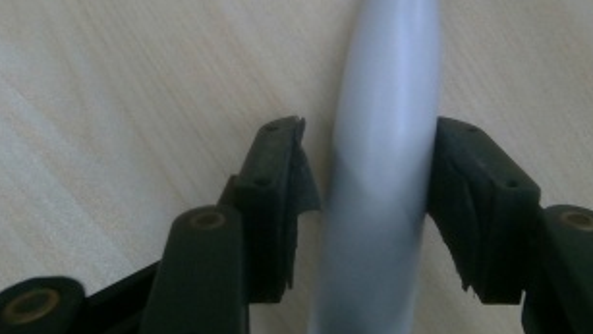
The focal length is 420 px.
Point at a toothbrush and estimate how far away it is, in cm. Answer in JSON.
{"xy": [389, 93], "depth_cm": 8.7}
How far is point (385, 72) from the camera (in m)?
0.088
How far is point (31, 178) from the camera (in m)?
0.108
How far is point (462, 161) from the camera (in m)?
0.081
